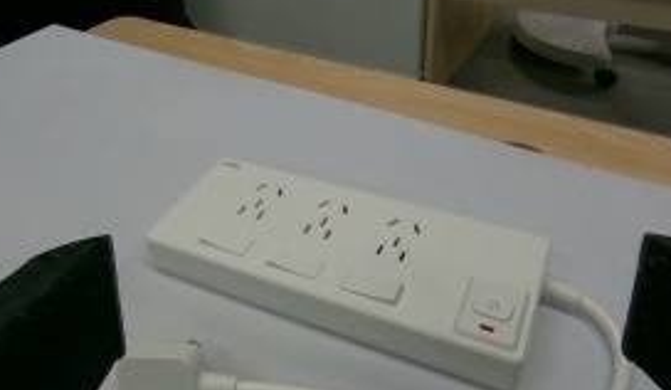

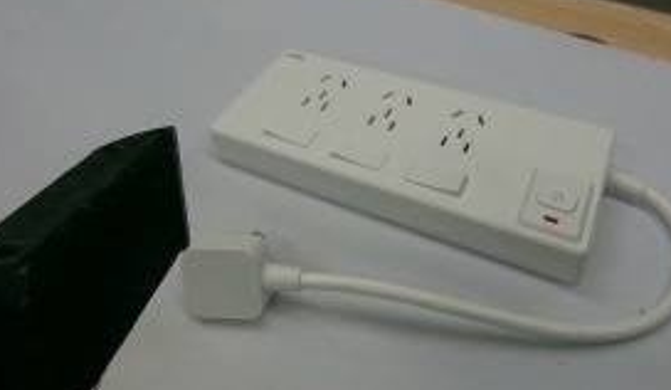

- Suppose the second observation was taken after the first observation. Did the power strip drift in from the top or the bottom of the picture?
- The bottom.
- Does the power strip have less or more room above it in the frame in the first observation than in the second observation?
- More.
